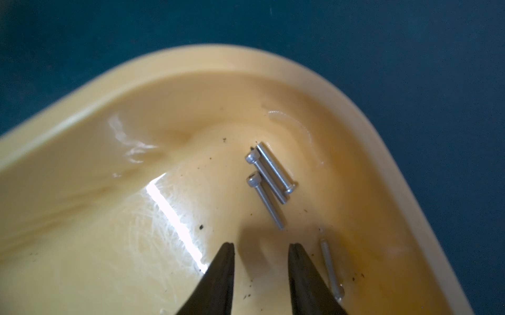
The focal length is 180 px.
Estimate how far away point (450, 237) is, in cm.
12.9
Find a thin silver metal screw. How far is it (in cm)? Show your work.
Location: (283, 177)
Edges: (260, 142), (291, 192)
Apparent size = sqrt((291 - 260)^2 + (192 - 142)^2) = 59 px
True size: about 3.4 cm
Depth = focal length * true size / apparent size = 180 * 3.4 / 59 = 10.4 cm
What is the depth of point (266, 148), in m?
0.11
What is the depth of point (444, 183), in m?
0.13
